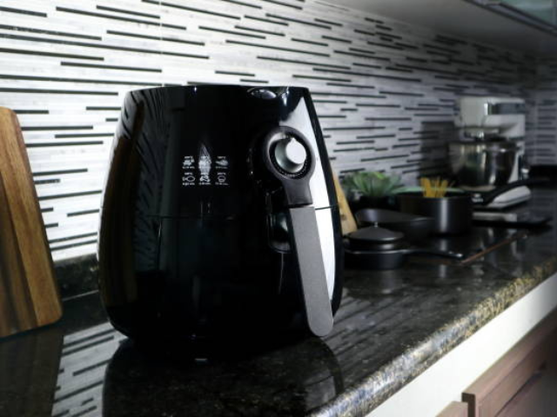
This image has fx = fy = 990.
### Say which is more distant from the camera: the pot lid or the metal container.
The metal container

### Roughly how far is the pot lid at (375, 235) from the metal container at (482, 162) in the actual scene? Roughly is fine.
3 ft

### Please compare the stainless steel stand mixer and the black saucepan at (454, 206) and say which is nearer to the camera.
The black saucepan

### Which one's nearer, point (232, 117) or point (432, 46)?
Point (232, 117)

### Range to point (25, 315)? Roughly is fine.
6 ft

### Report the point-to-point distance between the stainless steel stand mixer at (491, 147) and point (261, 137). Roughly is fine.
5 ft

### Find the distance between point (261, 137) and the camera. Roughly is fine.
5 ft

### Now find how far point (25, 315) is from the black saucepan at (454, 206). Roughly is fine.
4 ft

